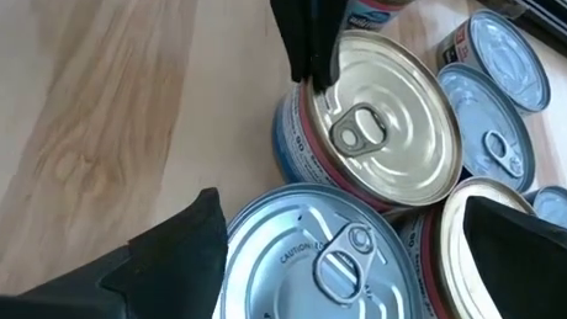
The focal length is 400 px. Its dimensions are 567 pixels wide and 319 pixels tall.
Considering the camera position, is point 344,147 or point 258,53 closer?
point 344,147

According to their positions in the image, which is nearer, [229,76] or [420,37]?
[229,76]

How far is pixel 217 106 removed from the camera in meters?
0.187

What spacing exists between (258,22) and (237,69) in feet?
0.122

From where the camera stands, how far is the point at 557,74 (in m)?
0.391

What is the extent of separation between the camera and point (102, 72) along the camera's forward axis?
169 mm

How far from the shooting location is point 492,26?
0.932ft

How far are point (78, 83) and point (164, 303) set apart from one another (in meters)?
0.121

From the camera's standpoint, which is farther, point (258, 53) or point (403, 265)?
point (258, 53)

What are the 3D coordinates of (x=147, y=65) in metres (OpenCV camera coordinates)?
(-0.059, -0.041, 0.179)

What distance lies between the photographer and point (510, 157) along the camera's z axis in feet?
0.752

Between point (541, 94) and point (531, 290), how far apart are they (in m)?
0.256

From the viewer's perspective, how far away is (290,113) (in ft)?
0.564

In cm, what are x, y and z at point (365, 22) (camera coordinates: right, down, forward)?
(4.9, -8.2, 23.4)

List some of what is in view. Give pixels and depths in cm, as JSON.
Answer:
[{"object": "silver-lidded tin", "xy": [330, 270], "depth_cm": 14.5}]

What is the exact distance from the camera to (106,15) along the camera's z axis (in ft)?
0.588

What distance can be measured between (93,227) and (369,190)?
0.101 metres

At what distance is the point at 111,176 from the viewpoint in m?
0.155
